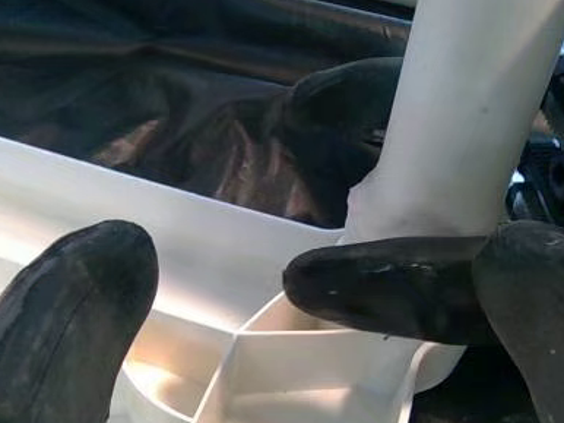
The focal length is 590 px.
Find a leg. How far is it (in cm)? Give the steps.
Position in the image: (496, 59)
Edge pixels: (414, 19), (556, 61)
Apparent size = sqrt((556 - 414)**2 + (61 - 19)**2) = 148 px
True size ~ 3.3 cm
Depth = focal length * true size / apparent size = 590 * 3.3 / 148 = 13.2 cm
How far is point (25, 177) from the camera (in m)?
0.207
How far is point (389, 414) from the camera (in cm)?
16.5
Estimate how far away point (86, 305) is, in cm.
7.4
